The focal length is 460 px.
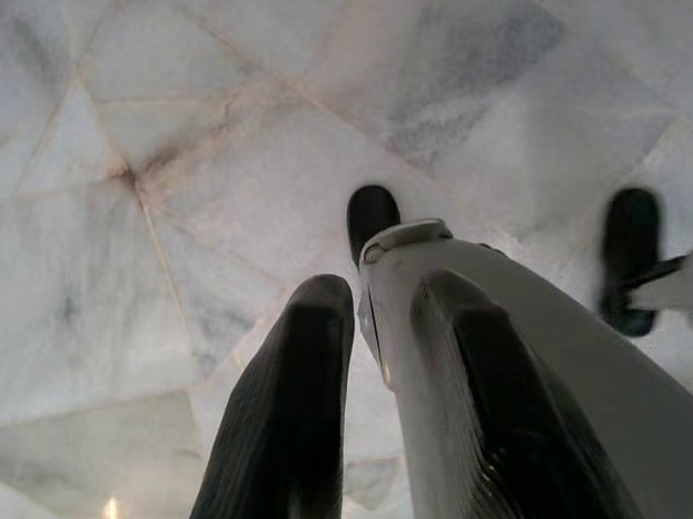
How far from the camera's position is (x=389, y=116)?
60.3 centimetres

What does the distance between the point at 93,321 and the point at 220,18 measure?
47.2 cm

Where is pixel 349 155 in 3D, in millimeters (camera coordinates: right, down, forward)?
(4, -141, 614)

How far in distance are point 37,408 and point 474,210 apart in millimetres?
734

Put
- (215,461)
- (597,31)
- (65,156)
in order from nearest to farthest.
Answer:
(215,461), (597,31), (65,156)

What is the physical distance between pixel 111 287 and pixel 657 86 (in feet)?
2.64

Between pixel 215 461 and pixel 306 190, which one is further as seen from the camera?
pixel 306 190

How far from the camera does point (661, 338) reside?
64.7 centimetres

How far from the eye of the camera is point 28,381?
705 millimetres

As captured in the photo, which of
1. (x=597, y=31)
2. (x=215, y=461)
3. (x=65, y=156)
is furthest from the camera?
(x=65, y=156)

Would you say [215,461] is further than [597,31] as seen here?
No

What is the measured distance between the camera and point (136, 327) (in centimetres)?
67.8

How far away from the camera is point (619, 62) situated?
22.92 inches

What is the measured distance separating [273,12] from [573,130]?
425 mm

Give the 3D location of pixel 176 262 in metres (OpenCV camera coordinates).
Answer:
(-0.247, 0.005, 0.655)

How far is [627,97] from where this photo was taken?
0.59 metres

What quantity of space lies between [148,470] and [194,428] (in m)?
0.11

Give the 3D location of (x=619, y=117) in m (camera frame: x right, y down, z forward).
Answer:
(0.362, -0.189, 0.594)

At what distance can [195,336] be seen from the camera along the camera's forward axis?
674 millimetres

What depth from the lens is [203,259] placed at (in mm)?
652

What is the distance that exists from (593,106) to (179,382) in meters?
0.71

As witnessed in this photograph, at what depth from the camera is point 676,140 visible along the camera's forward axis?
1.957 ft

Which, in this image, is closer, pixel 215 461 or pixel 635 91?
pixel 215 461
